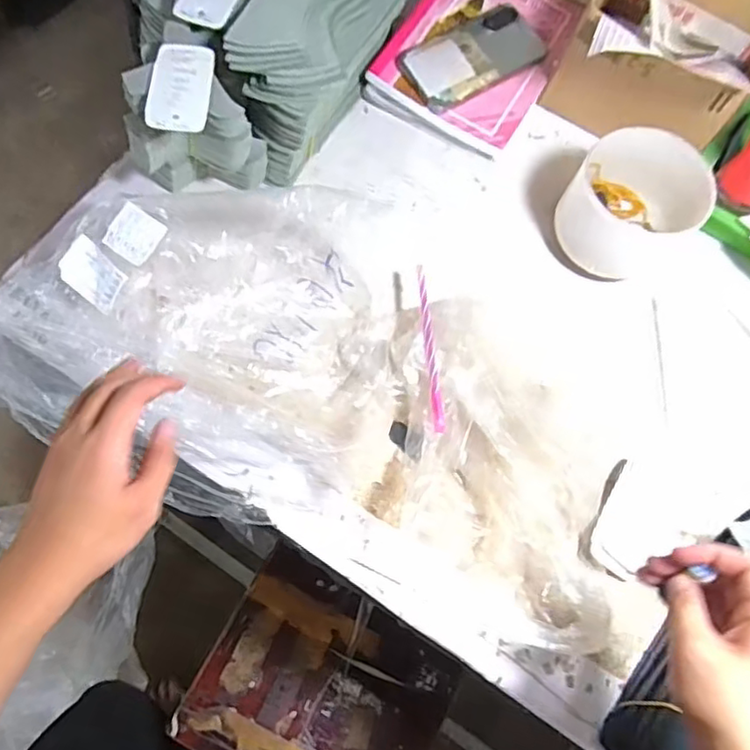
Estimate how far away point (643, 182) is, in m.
0.611
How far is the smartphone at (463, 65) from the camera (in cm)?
71.8
